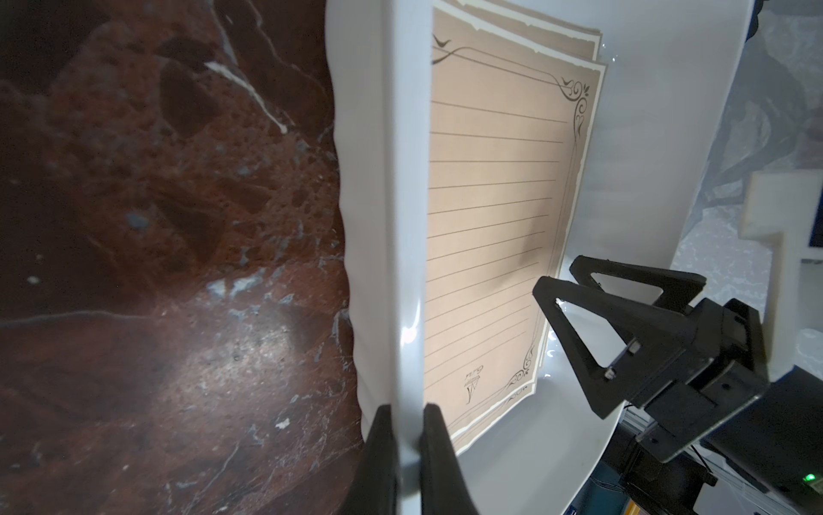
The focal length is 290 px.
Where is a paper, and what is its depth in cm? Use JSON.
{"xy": [515, 93], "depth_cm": 15.8}
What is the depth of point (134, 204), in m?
0.086
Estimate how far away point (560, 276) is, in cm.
25.7
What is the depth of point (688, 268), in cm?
55.7
